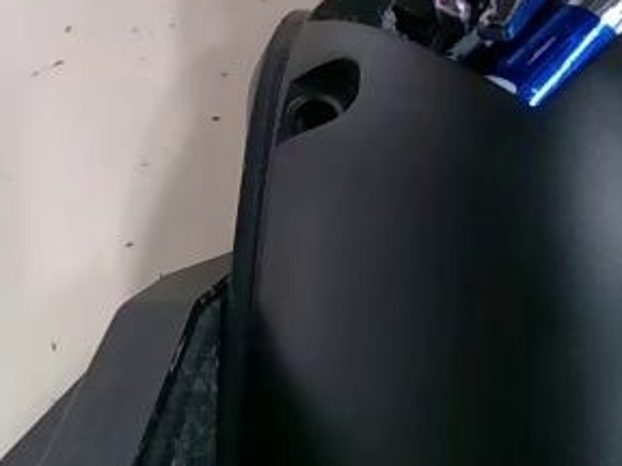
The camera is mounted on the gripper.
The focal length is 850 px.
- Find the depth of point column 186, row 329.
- Around 7.8 cm
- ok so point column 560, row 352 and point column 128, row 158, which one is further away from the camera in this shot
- Point column 128, row 158
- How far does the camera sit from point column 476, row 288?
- Around 7.7 cm
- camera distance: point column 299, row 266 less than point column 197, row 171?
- Yes
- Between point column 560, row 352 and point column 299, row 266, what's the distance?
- Around 2.5 cm
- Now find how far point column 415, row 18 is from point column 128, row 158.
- Around 4.5 cm
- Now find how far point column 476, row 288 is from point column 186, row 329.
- Around 2.6 cm
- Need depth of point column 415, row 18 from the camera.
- Around 9.0 cm
